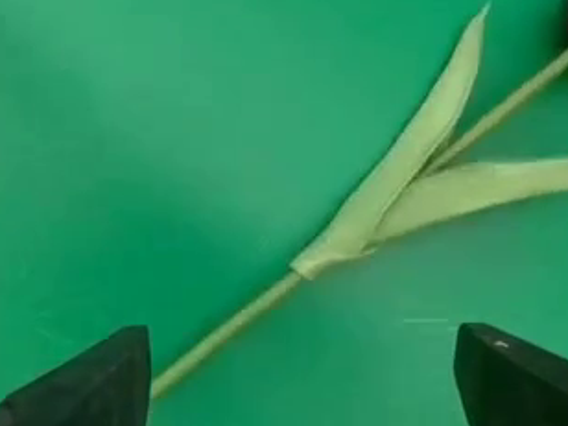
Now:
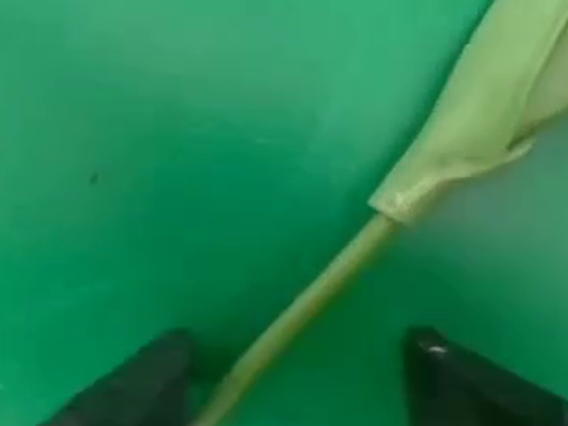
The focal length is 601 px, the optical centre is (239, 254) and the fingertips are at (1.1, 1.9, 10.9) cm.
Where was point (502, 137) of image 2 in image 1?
[361, 247]
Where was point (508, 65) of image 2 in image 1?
[368, 208]
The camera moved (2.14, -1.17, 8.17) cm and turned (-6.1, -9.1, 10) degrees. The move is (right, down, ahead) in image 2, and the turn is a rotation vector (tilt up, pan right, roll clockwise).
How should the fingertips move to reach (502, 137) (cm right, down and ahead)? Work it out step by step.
In image 1: (361, 247)
Lens distortion: small
With the camera's turn undone = (361, 247) rotated by (6.1, 9.1, -10) degrees = (457, 150)
Parallax in x = 457 - 502 = -45 px
Pixels from centre = 457 - 239 = 218 px
Depth = (focal length × move right - pixels from centre × move ahead) / parallax = (601 × 2.14 - 218 × 8.17) / (-45) = (1286.14 - 1781.06) / (-45) = -494.92 / (-45) = 11.0 cm
Right of the camera = (x - centre x) × depth / focal length = (502 - 239) × 11.0 / 601 = 4.8 cm
Down from the camera = (y - centre y) × depth / focal length = (137 - 254) × 11.0 / 601 = -2.1 cm
Offset = (right, down, depth) - fingertips = (4.8, -2.1, 11.0) - (1.1, 1.9, 10.9) = (3.7, -4.0, 0.1) cm
Between the fingers? no
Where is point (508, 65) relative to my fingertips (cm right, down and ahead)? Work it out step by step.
In image 1: (368, 208)
Lens distortion: small
With the camera's turn undone = (368, 208) rotated by (6.1, 9.1, -10) degrees = (458, 107)
Parallax in x = 458 - 508 = -50 px
Pixels from centre = 458 - 239 = 219 px
Depth = (focal length × move right - pixels from centre × move ahead) / parallax = (601 × 2.14 - 219 × 8.17) / (-50) = (1286.14 - 1789.23) / (-50) = -503.09 / (-50) = 10.1 cm
Right of the camera = (x - centre x) × depth / focal length = (508 - 239) × 10.1 / 601 = 4.5 cm
Down from the camera = (y - centre y) × depth / focal length = (65 - 254) × 10.1 / 601 = -3.2 cm
Offset = (right, down, depth) - fingertips = (4.5, -3.2, 10.1) - (1.1, 1.9, 10.9) = (3.4, -5.1, -0.8) cm
Between the fingers? no
